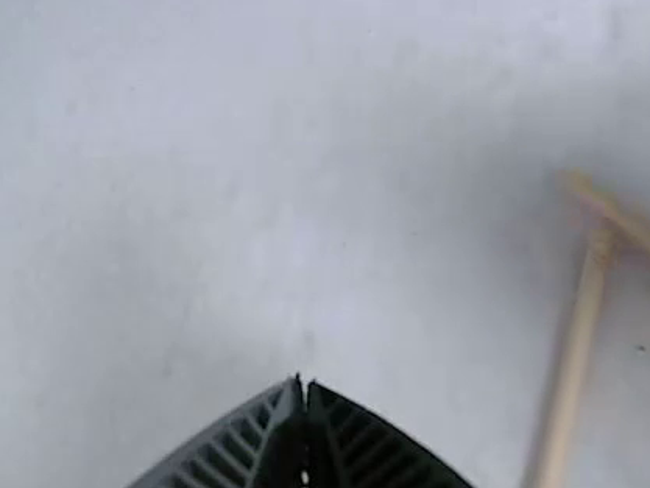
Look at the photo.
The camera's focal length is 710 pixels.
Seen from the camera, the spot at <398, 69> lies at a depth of 19.5cm.
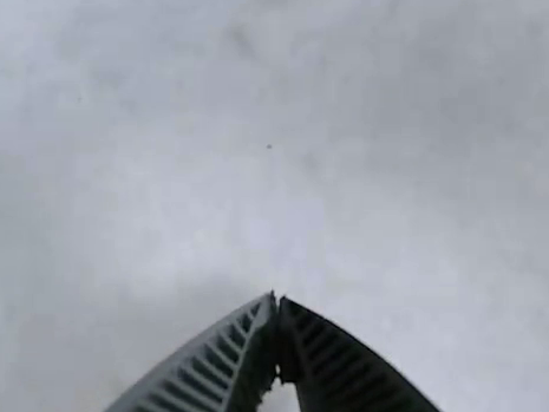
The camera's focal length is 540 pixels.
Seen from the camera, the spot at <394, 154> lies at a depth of 13.6cm.
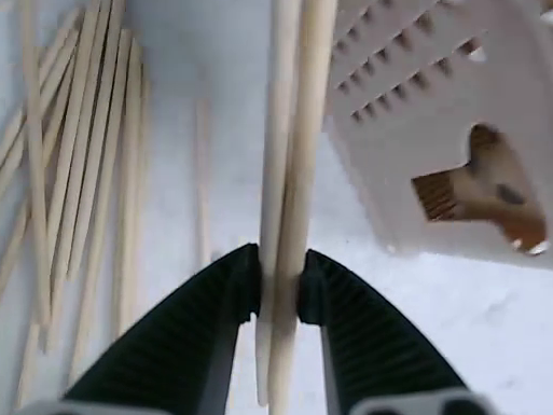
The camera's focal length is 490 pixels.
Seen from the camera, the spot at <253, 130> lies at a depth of 26.5cm.
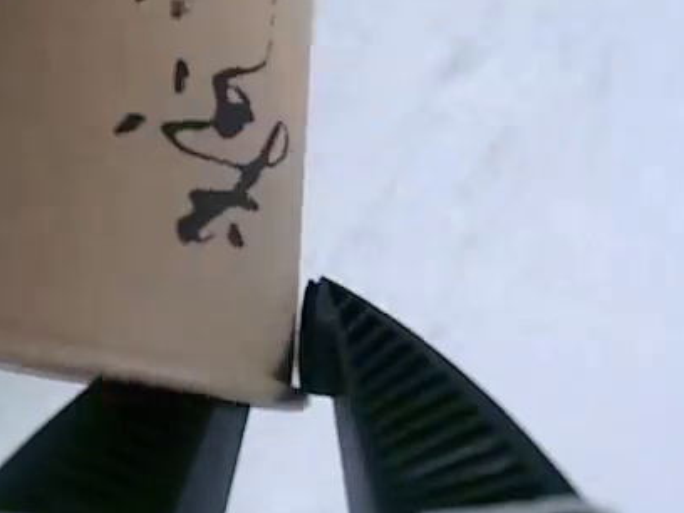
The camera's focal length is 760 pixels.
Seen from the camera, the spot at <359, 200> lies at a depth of 19.1cm.
